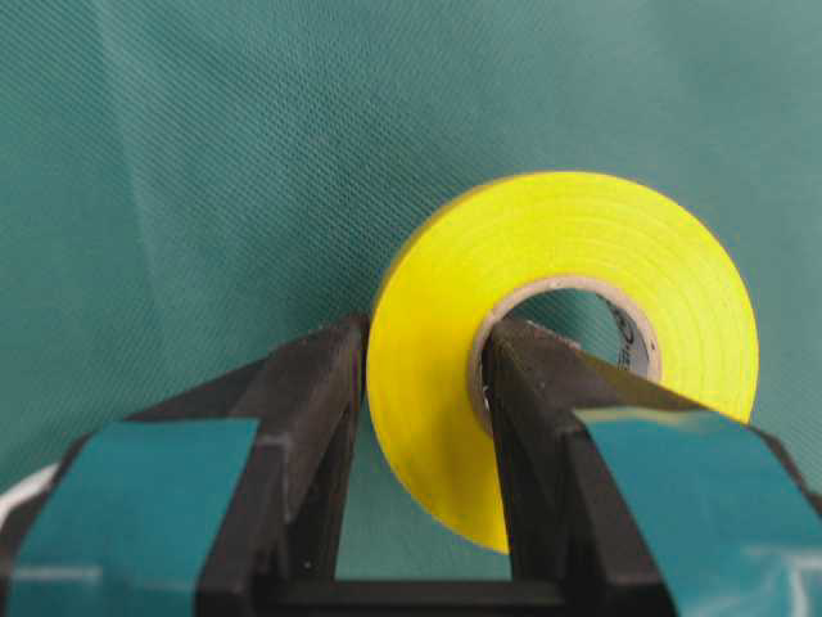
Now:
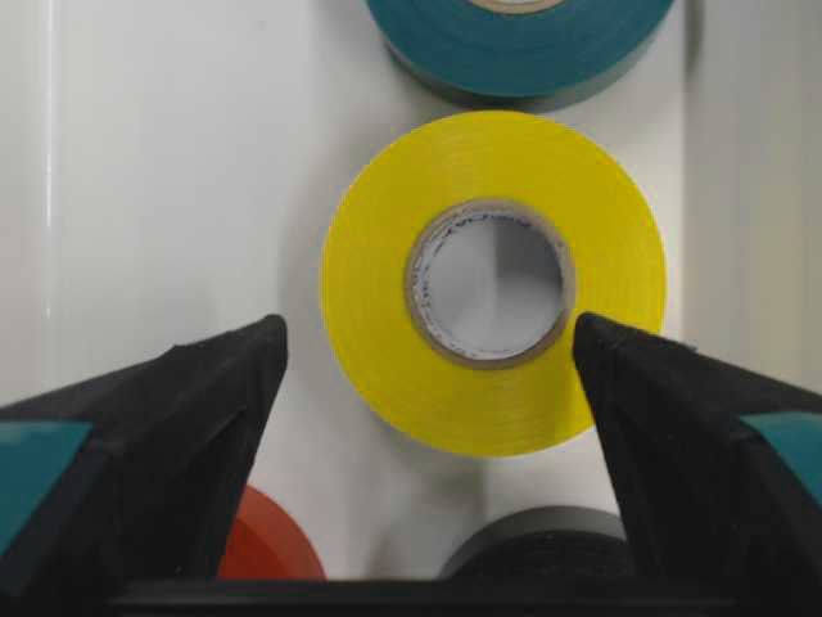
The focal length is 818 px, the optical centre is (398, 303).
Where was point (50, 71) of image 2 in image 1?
out of view
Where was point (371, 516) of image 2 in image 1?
out of view
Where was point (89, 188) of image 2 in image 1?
out of view
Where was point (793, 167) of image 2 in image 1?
out of view
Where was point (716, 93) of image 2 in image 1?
out of view
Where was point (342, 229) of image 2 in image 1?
out of view
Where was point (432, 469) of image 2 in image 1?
out of view
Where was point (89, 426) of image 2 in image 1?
on the gripper
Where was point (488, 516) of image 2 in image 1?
out of view
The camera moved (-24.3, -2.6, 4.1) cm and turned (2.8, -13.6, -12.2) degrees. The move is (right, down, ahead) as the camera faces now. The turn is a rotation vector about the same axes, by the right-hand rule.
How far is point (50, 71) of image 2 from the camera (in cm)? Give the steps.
In image 1: out of view, so can't triangulate
Estimated depth ≈ 20.8 cm
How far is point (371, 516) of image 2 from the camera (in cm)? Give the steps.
In image 1: out of view, so can't triangulate
Estimated depth ≈ 19.7 cm
